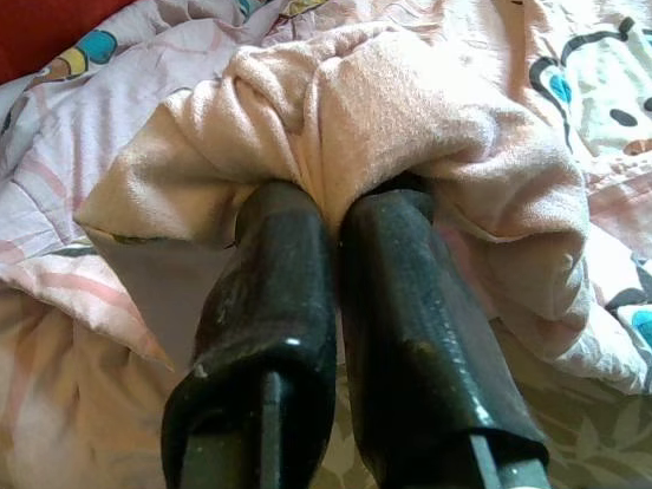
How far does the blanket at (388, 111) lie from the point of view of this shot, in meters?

0.082 meters.

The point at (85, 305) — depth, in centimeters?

25.4 centimeters.

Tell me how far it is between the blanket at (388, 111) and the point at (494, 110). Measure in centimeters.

2.3 centimeters.

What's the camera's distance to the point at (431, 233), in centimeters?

7.2 centimeters.

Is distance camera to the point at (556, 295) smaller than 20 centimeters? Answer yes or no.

Yes.

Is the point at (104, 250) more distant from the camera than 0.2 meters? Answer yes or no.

No.

